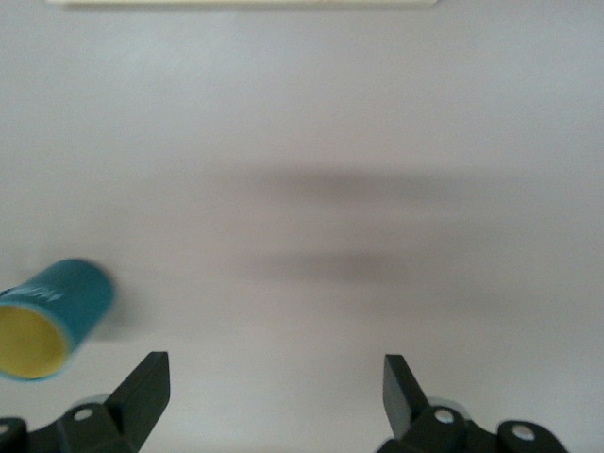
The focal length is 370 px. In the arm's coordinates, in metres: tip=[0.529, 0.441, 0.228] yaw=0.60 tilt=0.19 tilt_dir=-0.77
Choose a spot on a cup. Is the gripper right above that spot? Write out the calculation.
Cup: at (51, 311)
Going straight down, the gripper lands at: (283, 219)
Offset right in the picture: about -0.200 m
Offset up in the picture: about -0.053 m
Picture right, in the arm's axes = (cos(yaw), sin(yaw)) = (cos(0.60), sin(0.60)) = (0.825, 0.565)
Picture up, in the arm's axes = (-sin(yaw), cos(yaw)) = (-0.565, 0.825)
Move = offset right * picture right + offset up * picture up = -0.200 * (0.825, 0.565) + (-0.053) * (-0.565, 0.825) = (-0.135, -0.157) m
Goal = tip + move = (0.529, 0.441) + (-0.135, -0.157) = (0.394, 0.284) m
Distance to move = sqrt((-0.135)^2 + (-0.157)^2) = 0.207 m
Lined up (within 0.02 m)? 0.207 >= 0.02, so no
